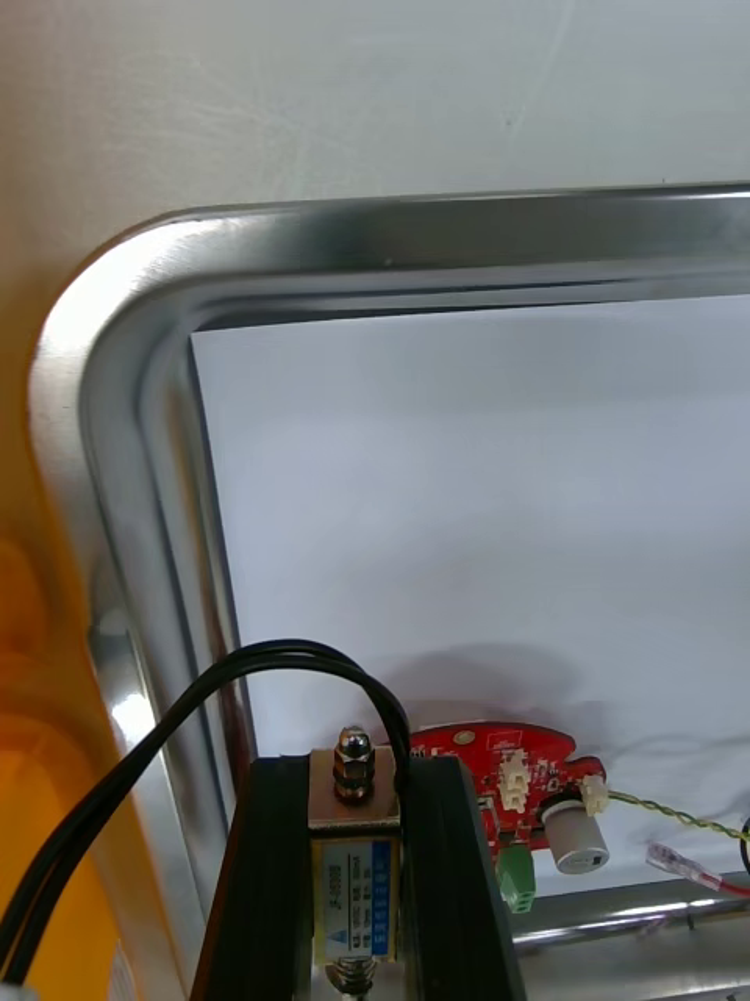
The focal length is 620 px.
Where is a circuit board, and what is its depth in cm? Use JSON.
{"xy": [539, 762], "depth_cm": 17.6}
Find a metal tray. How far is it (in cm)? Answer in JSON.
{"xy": [117, 429], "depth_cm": 11.9}
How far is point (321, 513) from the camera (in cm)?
15.4
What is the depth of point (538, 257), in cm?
10.7
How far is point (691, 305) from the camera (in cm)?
14.3
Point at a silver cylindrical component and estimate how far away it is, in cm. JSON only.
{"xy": [574, 842], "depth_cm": 17.9}
